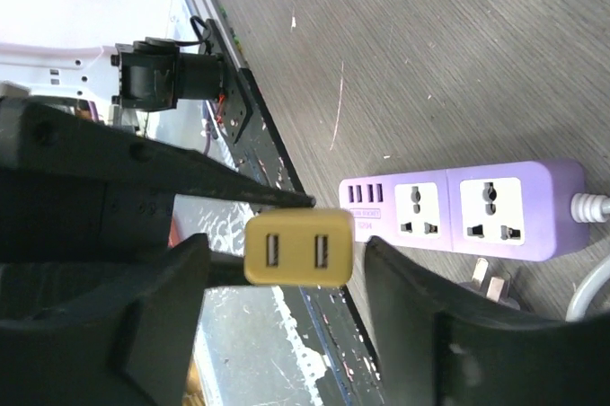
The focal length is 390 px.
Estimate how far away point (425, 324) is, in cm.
7.3
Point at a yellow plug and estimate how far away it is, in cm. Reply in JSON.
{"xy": [300, 239], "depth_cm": 13.8}
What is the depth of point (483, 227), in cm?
20.6
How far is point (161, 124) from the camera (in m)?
0.915
